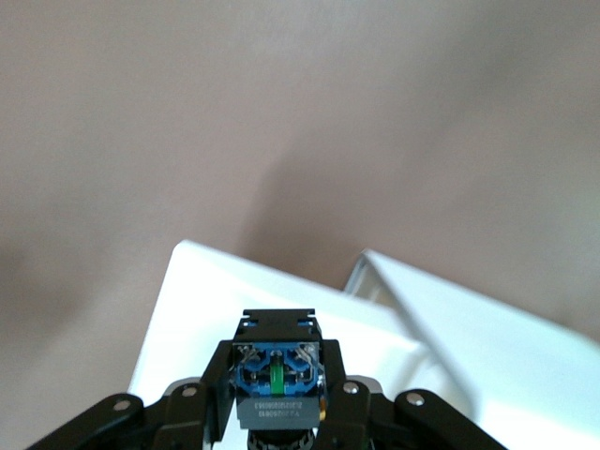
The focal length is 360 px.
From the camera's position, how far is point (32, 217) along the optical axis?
43.7 cm

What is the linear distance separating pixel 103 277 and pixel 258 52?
338 millimetres

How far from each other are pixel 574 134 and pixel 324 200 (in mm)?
325

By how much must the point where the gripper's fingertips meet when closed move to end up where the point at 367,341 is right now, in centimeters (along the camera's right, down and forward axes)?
(6.5, 3.5, 13.4)

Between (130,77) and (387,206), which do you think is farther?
(387,206)

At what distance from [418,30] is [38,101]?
0.433m

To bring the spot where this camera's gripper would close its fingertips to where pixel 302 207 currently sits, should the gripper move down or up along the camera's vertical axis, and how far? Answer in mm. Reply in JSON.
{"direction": "up", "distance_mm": 83}

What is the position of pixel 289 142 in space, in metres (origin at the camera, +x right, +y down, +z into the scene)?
(-0.015, -0.100, 0.432)

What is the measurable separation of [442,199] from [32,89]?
1.632 ft

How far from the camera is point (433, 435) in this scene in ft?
0.306

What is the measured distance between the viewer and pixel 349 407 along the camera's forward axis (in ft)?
0.347

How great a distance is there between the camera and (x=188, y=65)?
401mm

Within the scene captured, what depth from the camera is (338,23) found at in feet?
1.308

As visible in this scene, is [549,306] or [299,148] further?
[549,306]

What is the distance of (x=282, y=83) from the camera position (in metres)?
0.413

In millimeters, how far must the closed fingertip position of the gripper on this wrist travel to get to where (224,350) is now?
28

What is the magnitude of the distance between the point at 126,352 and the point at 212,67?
0.391 m

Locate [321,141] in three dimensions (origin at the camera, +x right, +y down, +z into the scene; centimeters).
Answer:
(2.3, -10.2, 43.4)

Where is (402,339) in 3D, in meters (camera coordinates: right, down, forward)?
(0.083, 0.094, 0.299)

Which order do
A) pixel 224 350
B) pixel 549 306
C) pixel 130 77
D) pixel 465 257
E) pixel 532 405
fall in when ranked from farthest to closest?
pixel 549 306 → pixel 465 257 → pixel 130 77 → pixel 532 405 → pixel 224 350

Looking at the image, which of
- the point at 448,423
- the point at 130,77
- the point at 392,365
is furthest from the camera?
the point at 130,77

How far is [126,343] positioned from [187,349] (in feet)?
0.821

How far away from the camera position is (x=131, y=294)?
0.474 metres

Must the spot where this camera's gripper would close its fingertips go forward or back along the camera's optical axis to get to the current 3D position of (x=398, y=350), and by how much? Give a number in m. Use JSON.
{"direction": "forward", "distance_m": 0.135}

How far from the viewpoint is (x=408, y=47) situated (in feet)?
1.346

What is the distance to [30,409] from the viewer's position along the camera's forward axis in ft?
1.687
